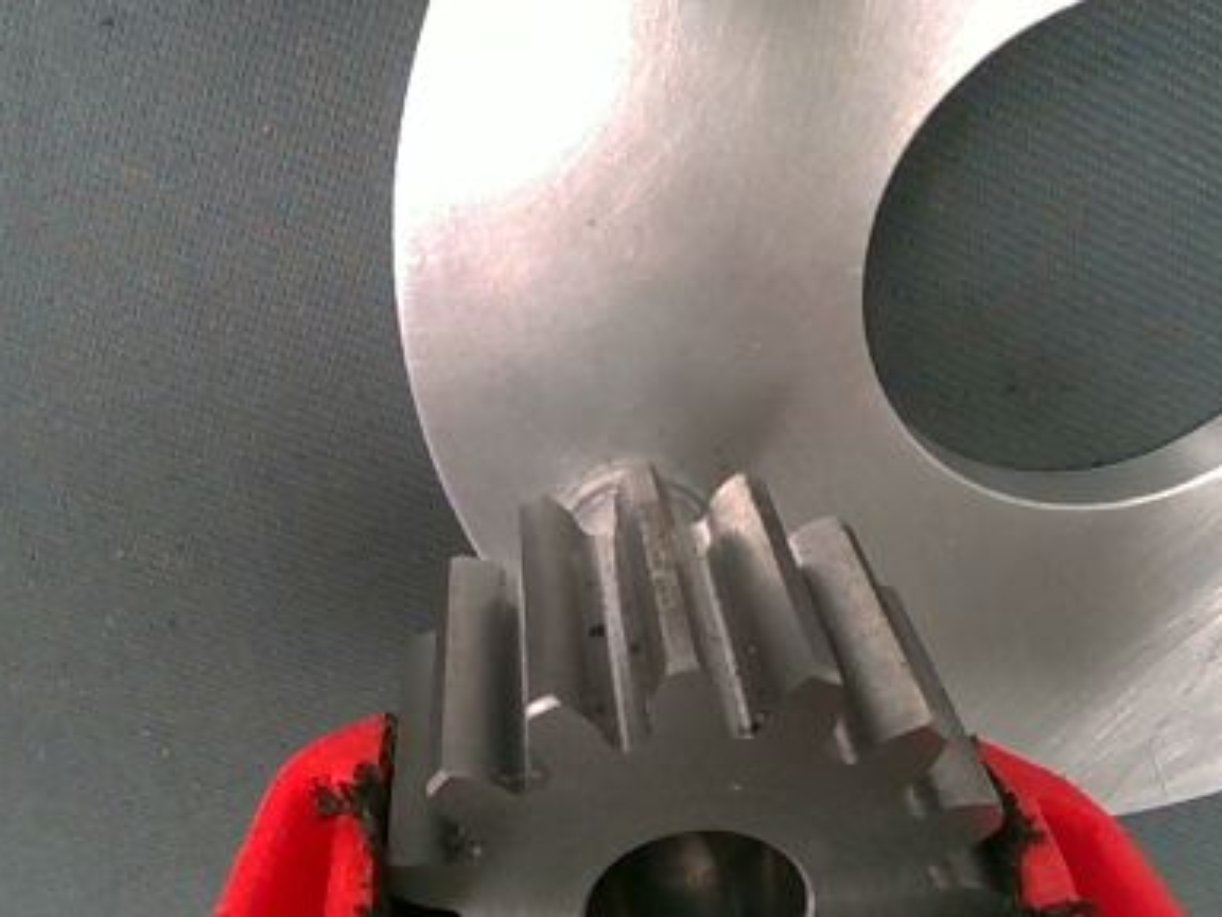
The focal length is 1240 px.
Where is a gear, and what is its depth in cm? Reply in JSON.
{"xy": [698, 800], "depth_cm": 7.7}
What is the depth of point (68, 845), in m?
0.147
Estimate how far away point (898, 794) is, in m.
0.077
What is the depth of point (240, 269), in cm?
11.6
